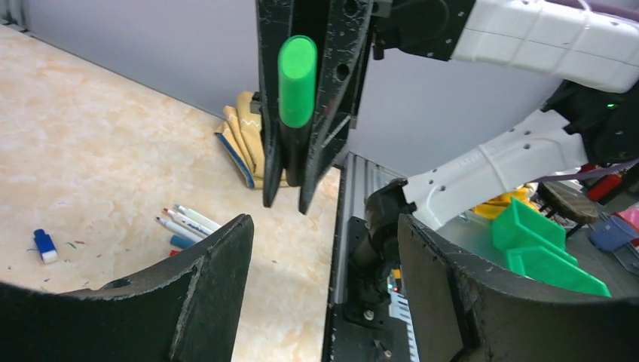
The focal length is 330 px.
1. If a tool must reach the small blue pen cap at [45, 245] from the side not facing the green cap at [298, 52], is that left or right, from the camera's view?
left
2. If a cloth is pulled across the picture starting from the right edge, which gets covered first: the green cap at [298, 52] or the small blue pen cap at [45, 245]?
the green cap
